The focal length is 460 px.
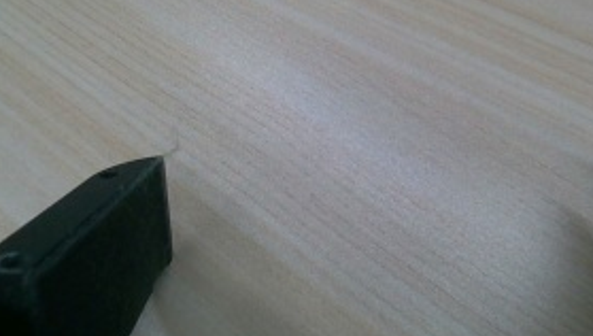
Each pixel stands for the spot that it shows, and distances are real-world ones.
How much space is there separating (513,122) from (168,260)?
0.277ft

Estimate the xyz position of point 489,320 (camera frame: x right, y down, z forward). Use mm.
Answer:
(39, 30, 90)

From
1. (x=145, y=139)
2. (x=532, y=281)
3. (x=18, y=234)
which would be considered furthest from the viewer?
(x=145, y=139)

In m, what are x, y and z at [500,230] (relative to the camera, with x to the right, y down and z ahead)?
(0.044, 0.014, 0.097)

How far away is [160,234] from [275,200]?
0.028 m

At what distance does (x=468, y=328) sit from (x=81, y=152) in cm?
9.5

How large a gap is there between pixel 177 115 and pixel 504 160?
79mm

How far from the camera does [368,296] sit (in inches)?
3.73

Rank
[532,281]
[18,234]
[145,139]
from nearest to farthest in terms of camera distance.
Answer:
[18,234] → [532,281] → [145,139]

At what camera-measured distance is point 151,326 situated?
97 mm

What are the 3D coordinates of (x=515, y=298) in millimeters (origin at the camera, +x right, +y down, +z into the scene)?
(45, 27, 91)

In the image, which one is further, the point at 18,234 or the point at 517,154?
the point at 517,154

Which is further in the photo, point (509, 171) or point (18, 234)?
point (509, 171)

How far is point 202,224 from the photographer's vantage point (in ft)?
0.341

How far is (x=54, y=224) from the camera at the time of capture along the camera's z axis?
6.2 cm

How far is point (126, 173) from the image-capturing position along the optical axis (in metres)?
0.077

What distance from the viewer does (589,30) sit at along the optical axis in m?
0.116

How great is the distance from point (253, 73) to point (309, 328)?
6.3 centimetres

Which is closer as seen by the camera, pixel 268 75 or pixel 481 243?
pixel 481 243

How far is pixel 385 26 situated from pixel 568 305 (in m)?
0.080

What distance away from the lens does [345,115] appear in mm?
112

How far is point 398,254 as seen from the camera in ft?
0.319

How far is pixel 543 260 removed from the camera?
9.4 cm
